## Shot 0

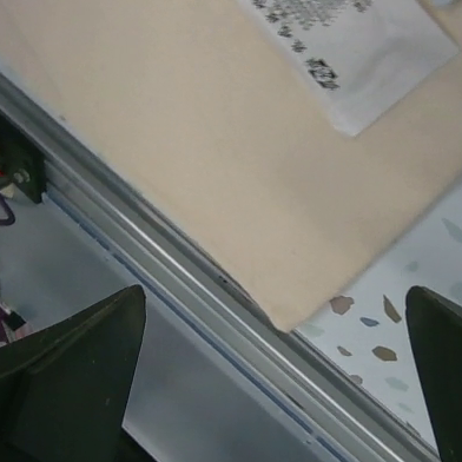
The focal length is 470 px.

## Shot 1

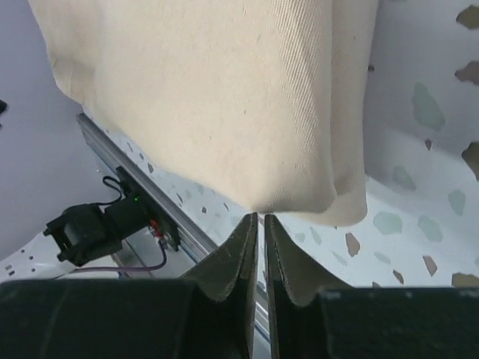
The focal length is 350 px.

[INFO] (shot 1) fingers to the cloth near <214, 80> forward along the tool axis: 0.042 metres.
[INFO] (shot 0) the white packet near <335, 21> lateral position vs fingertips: 0.022 metres to the right.
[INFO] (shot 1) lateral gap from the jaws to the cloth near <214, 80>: 0.019 metres to the left.
